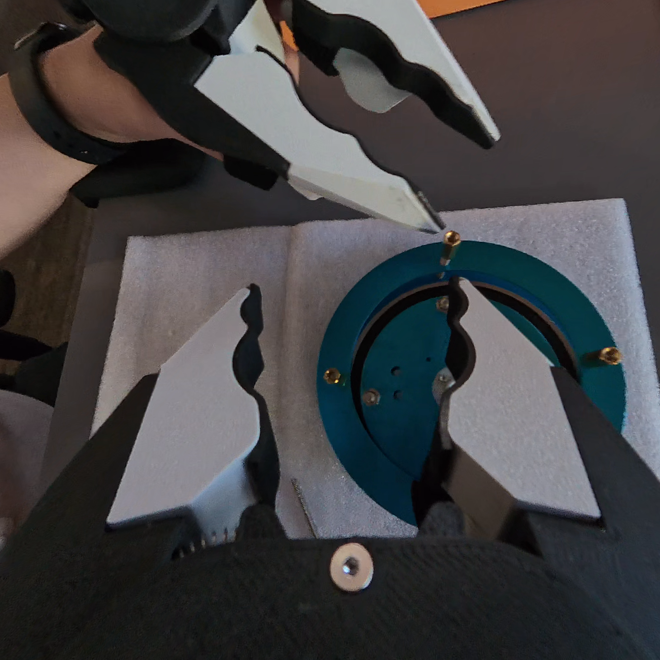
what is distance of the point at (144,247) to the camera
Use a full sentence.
The camera sees the point at (144,247) at a depth of 23.5cm.
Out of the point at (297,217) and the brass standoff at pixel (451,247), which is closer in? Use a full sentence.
Of the two, the point at (297,217) and the brass standoff at pixel (451,247), the one nearest the camera is the brass standoff at pixel (451,247).
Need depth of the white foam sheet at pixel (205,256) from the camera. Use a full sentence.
The range from the camera to the white foam sheet at pixel (205,256) is 22.3cm.
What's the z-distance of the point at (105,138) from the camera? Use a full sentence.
The estimated depth of the point at (105,138) from the camera is 20.9cm.
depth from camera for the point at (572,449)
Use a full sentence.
The point at (572,449) lies at roughly 6.8cm from the camera.
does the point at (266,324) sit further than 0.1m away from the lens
Yes
